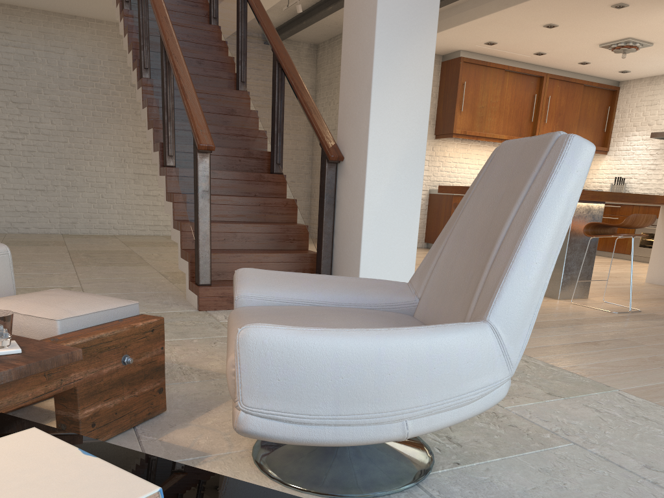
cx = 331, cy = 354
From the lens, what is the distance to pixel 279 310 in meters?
1.87

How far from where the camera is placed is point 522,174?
5.20 feet

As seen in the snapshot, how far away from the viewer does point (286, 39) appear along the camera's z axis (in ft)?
28.9

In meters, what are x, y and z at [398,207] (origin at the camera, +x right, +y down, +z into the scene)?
(0.45, -0.99, 3.80)

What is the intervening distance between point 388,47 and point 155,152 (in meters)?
2.20

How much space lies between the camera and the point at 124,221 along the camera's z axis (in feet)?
27.8

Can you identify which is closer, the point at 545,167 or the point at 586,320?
the point at 545,167

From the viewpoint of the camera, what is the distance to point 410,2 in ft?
11.3

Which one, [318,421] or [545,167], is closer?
[318,421]

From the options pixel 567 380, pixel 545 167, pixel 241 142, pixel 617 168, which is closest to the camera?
pixel 545 167

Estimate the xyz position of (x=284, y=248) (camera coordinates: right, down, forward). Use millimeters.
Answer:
(-372, -826, 4416)

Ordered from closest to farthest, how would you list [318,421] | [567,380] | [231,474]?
[318,421], [231,474], [567,380]

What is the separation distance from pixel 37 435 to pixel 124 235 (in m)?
8.27

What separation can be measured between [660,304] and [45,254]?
6.06 metres

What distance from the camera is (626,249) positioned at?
8914 mm

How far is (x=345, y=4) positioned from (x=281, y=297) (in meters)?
2.71

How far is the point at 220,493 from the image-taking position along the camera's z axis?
0.90m

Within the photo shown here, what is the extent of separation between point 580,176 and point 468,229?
1.26 feet

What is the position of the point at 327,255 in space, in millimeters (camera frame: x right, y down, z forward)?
(-31, -716, 4106)

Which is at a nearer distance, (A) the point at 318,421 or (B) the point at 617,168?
(A) the point at 318,421

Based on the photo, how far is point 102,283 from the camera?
453 cm

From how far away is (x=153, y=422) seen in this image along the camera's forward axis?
1.98 m

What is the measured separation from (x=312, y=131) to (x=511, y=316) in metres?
3.16
